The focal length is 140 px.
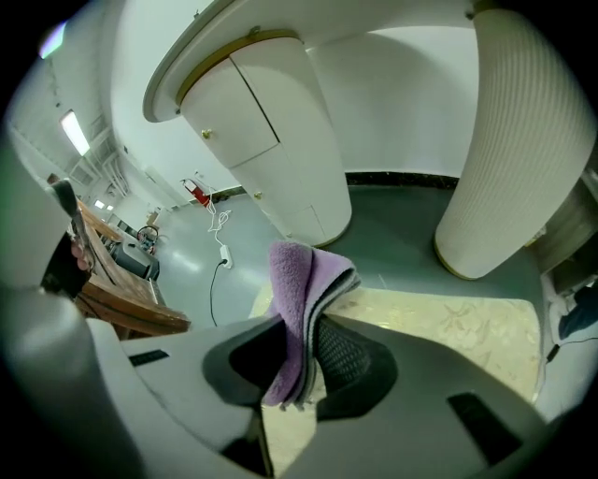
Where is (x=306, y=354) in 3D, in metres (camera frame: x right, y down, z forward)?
(0.005, 0.085, 0.092)

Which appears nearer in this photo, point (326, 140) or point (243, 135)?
point (243, 135)

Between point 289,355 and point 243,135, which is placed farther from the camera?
point 243,135

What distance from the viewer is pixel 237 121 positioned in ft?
0.778

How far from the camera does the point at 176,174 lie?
1532 mm

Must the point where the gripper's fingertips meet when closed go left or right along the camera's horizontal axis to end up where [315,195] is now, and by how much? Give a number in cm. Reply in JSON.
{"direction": "right", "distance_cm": 5.7}

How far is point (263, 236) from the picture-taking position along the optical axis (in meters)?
0.892

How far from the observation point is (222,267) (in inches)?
35.17

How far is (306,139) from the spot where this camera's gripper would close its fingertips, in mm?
376

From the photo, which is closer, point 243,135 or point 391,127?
point 243,135

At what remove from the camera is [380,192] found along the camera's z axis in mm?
713

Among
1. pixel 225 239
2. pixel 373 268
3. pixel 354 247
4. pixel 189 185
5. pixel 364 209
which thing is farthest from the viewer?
pixel 189 185

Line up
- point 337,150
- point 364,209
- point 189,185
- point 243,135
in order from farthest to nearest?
point 189,185 > point 364,209 > point 337,150 > point 243,135

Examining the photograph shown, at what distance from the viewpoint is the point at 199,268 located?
1012mm

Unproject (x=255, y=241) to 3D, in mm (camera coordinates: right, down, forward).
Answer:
(-290, -4, 895)

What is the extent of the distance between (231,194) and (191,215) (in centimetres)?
99.4

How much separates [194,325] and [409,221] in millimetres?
1380

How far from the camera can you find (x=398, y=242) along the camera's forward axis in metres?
0.541

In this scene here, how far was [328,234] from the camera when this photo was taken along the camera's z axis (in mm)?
609

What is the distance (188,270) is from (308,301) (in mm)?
1429

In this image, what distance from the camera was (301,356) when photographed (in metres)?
0.091

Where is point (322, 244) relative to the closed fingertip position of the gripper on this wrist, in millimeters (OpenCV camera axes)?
(114, -43, 550)

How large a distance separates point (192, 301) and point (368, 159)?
4.764 feet

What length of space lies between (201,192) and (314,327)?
2160 mm

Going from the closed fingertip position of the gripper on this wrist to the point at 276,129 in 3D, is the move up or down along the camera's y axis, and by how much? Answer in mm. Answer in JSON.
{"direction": "up", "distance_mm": 310}

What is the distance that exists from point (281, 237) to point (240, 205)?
0.713m

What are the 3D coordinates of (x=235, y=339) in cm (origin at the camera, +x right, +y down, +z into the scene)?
(-3.3, 5.0, 6.1)
